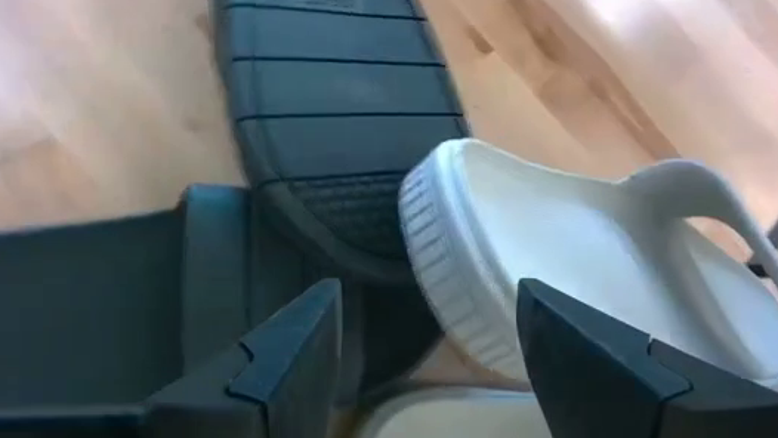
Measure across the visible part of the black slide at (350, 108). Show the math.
Actual span ~ 8.9 cm
Edges: (237, 136), (452, 85)
Apparent span = sqrt((452 - 237)**2 + (136 - 85)**2) = 221 px
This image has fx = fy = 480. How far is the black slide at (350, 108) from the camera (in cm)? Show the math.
Depth = focal length * actual span / apparent span = 480 * 8.9 / 221 = 19.3 cm
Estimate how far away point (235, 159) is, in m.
0.241
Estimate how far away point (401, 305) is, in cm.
20.2
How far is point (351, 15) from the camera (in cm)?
19.4
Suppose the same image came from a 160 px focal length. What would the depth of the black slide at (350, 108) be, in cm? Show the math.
Depth = focal length * actual span / apparent span = 160 * 8.9 / 221 = 6.4 cm
